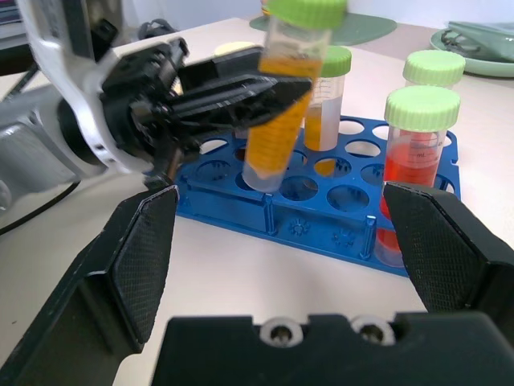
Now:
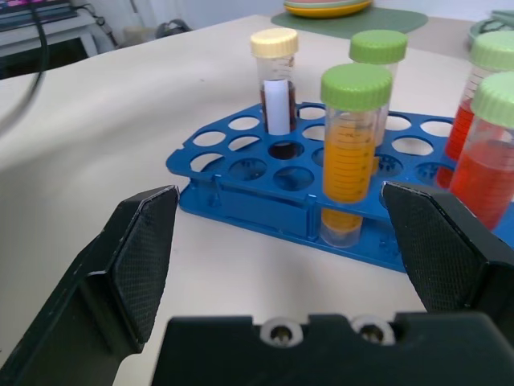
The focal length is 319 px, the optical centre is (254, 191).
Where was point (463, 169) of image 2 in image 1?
[391, 170]
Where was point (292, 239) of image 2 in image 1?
[255, 234]
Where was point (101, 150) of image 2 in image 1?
hidden
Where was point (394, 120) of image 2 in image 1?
[352, 124]
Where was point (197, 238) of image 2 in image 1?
hidden
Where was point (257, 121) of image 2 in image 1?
hidden
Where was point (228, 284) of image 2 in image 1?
[195, 275]
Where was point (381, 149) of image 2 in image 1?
[336, 152]
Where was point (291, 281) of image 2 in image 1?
[252, 272]
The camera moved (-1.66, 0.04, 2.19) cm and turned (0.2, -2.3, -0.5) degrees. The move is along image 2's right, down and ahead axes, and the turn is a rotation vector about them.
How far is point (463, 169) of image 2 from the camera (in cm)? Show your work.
In image 1: (391, 170)
Lens distortion: small
With the camera's turn undone = (391, 170) rotated by (-0.2, 2.3, 0.5) degrees = (407, 172)
Shift in x = 407 - 463 = -56 px
Pixels from centre = 407 - 254 = 153 px
Depth = (focal length * move right - pixels from centre * move ahead) / shift = (319 * (-1.66) - 153 * 2.19) / (-56) = (-529.54 - 335.07) / (-56) = -864.61 / (-56) = 15.4 cm
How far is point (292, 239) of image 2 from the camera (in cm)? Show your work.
In image 1: (255, 234)
Lens distortion: small
With the camera's turn undone = (255, 234) rotated by (-0.2, 2.3, 0.5) degrees = (267, 235)
Shift in x = 267 - 292 = -25 px
Pixels from centre = 267 - 254 = 13 px
Depth = (focal length * move right - pixels from centre * move ahead) / shift = (319 * (-1.66) - 13 * 2.19) / (-25) = (-529.54 - 28.47) / (-25) = -558.01 / (-25) = 22.3 cm
